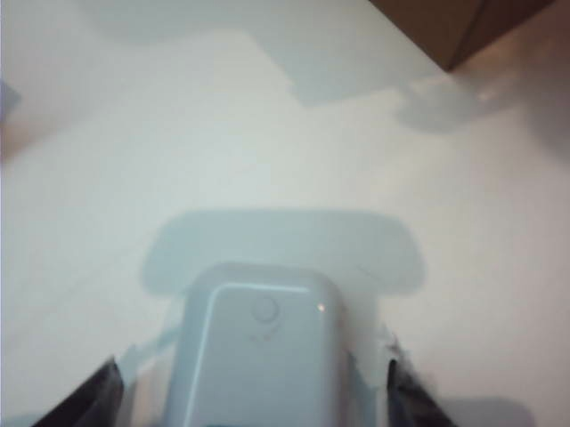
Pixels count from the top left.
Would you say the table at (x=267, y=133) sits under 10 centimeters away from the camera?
no
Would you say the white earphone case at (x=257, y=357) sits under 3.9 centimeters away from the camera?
no
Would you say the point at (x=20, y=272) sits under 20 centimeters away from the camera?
yes
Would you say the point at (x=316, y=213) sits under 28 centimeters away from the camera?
yes
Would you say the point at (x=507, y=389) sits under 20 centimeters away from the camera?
yes
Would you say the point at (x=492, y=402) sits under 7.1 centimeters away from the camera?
no
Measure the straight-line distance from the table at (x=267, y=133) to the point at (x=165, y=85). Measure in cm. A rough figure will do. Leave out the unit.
4
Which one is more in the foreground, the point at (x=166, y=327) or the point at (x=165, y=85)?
point at (x=166, y=327)
